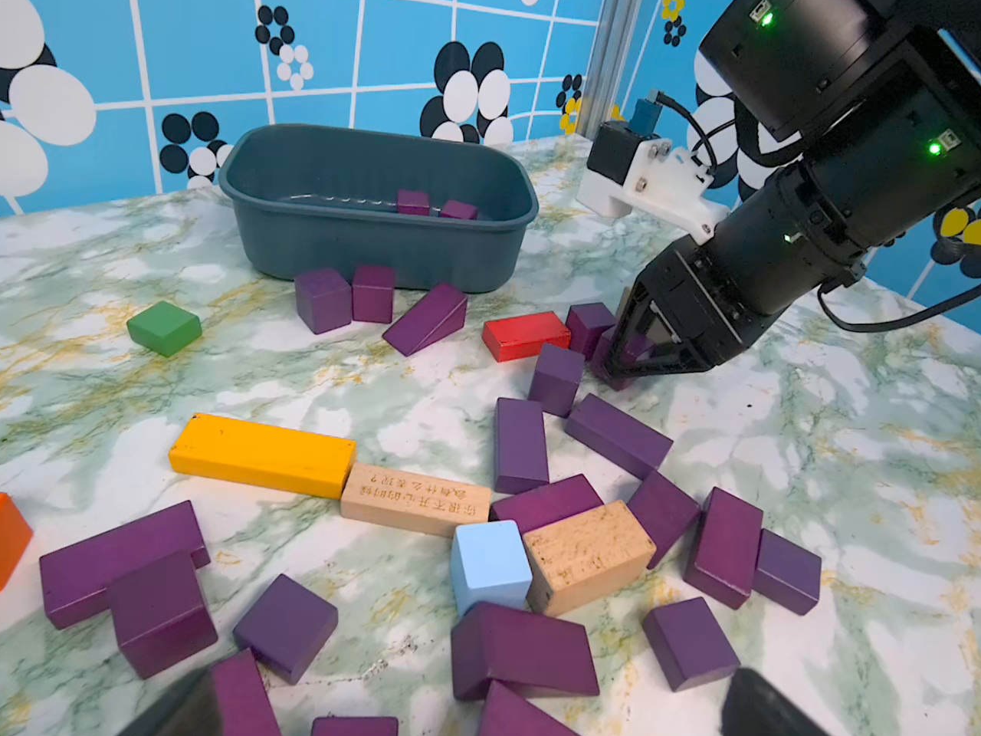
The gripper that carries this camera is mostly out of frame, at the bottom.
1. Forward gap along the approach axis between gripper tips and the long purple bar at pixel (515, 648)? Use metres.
0.087 metres more.
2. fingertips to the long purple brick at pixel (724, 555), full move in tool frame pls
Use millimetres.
The gripper should go 136 millimetres to the right, 98 millimetres down and 142 millimetres forward.
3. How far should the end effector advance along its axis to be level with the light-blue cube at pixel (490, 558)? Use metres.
About 0.114 metres.
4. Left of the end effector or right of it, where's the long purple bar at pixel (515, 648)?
Confirmed: right.
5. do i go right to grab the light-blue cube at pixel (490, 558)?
Yep
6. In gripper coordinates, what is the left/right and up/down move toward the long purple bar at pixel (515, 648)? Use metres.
The alignment correction needed for the long purple bar at pixel (515, 648) in the gripper's own frame is 0.023 metres to the right and 0.094 metres down.
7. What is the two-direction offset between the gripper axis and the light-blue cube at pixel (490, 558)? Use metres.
The in-plane displacement from the gripper axis to the light-blue cube at pixel (490, 558) amounts to 0.013 metres to the right and 0.074 metres down.
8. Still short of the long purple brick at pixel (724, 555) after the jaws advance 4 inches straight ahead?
Yep
